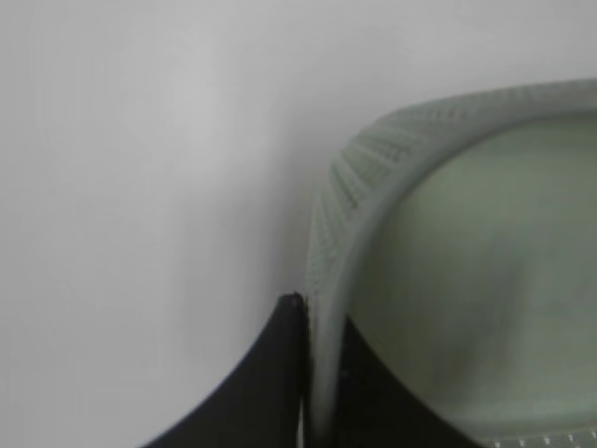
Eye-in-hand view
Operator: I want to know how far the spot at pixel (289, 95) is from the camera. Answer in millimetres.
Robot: Roughly 197 mm from the viewpoint.
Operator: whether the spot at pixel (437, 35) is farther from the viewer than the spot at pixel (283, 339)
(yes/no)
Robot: Yes
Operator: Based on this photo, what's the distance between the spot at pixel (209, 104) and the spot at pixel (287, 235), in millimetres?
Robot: 68 mm
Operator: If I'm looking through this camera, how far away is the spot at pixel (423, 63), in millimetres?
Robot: 198 mm or so.
